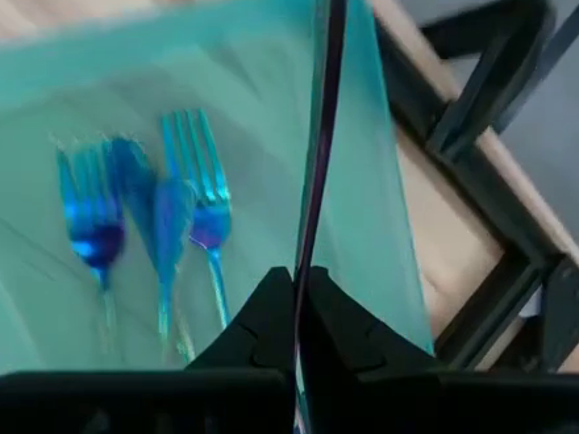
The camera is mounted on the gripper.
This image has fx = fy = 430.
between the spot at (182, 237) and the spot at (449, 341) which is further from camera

The spot at (449, 341) is deeper.

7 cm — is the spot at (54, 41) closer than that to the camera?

no

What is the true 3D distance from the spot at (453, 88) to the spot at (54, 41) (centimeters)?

Approximately 20.8 cm.

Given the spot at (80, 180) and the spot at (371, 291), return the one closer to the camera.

the spot at (80, 180)

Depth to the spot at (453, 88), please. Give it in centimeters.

It's 24.8 cm away.

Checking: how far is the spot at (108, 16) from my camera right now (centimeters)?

Maybe 18.4 cm.

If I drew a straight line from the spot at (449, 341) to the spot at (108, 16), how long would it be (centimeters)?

Somewhere around 26.9 cm.

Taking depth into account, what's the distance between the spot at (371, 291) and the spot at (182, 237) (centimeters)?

Straight line: 11.7 cm.

